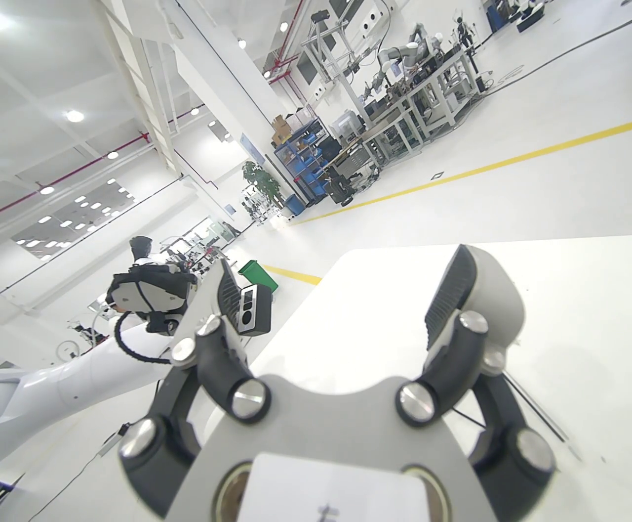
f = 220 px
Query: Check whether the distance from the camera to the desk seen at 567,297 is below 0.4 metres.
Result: yes
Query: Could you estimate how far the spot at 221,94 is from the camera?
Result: around 433.4 centimetres
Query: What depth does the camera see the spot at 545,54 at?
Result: around 311.9 centimetres
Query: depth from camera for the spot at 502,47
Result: around 463.9 centimetres
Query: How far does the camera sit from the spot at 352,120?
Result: around 425.8 centimetres
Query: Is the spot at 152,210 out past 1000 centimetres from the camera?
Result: no
